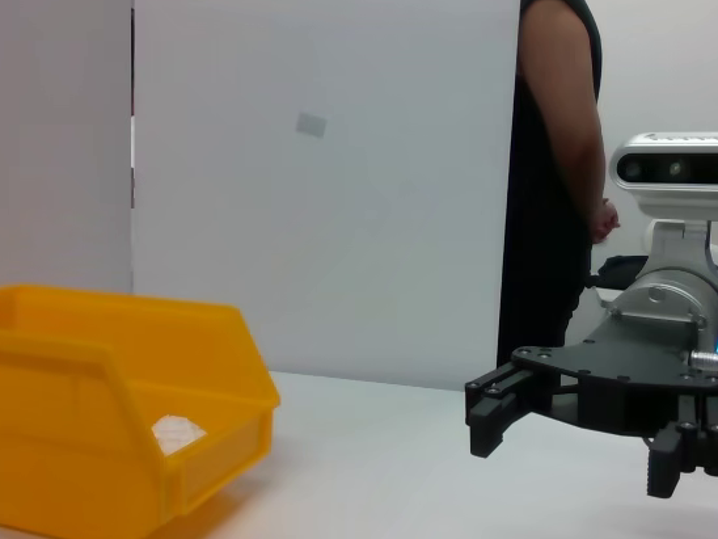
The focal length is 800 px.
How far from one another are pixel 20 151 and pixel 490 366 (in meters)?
0.486

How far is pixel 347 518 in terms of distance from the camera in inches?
19.56

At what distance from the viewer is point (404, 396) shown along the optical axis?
2.525ft

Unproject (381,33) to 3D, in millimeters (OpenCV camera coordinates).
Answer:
(23, -236, 804)

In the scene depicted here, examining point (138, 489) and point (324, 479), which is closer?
point (138, 489)

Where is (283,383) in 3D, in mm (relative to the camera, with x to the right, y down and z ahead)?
(-76, 116, 807)

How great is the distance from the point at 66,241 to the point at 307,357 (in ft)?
0.887

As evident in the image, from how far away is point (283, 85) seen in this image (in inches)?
32.66

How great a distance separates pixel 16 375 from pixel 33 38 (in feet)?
1.225

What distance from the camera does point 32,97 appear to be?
692mm

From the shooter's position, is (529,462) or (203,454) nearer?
(203,454)

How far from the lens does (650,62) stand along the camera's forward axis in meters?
2.460

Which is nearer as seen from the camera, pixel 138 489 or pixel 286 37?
pixel 138 489

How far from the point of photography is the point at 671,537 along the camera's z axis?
1.630 ft

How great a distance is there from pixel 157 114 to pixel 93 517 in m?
0.528

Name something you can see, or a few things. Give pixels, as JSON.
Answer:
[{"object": "person", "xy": [564, 154]}]

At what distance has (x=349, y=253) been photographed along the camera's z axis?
0.834m

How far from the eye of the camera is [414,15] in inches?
31.32
